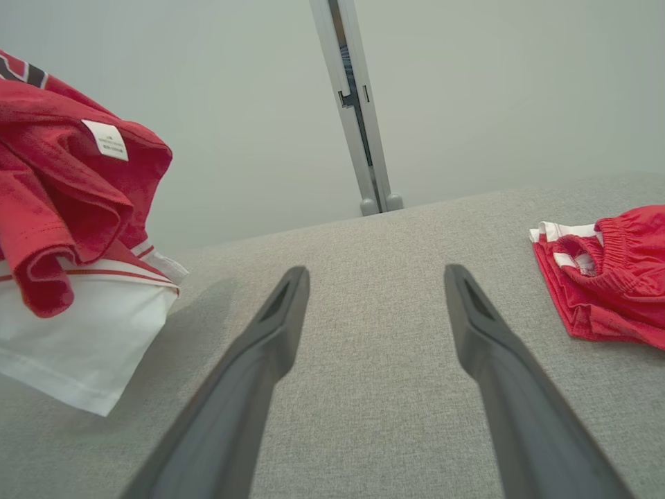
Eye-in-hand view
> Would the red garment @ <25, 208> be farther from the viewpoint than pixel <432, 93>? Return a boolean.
False
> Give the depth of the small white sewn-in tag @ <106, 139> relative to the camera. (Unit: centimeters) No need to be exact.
It's about 29 cm away.
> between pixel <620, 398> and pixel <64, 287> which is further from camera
Pixel <64, 287>.
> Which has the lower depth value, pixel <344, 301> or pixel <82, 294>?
Pixel <82, 294>, by the look of it.
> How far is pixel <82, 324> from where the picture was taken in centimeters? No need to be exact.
Close to 28 cm.
